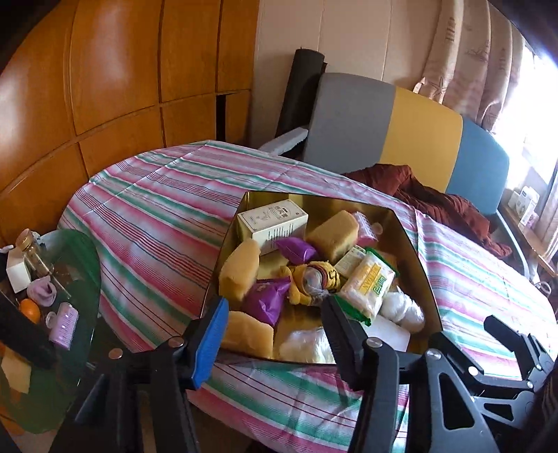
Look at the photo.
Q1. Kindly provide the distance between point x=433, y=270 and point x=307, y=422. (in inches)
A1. Roughly 13.6 inches.

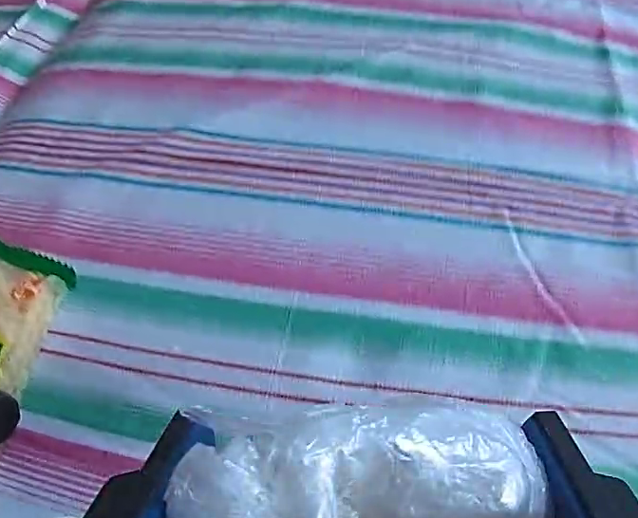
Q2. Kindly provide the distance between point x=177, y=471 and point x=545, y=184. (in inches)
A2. Roughly 7.5 inches.

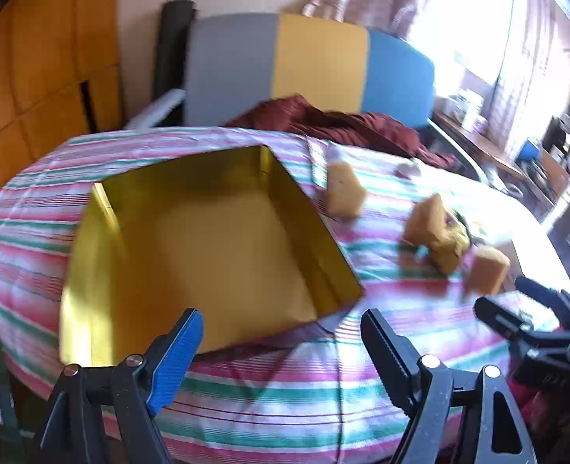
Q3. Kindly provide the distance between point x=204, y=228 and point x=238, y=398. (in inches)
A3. Roughly 8.0 inches.

